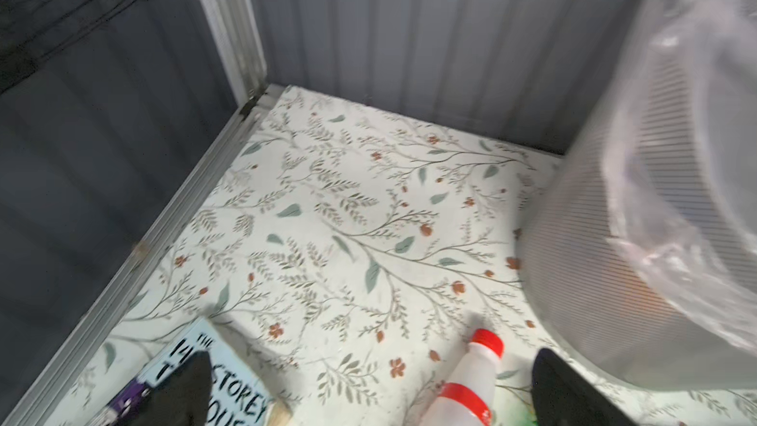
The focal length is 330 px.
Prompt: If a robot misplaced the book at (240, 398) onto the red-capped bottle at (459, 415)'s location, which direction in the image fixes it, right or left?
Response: Left

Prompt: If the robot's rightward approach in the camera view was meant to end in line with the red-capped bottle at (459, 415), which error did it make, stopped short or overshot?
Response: Stopped short

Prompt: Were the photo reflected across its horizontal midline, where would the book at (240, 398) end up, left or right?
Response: Left

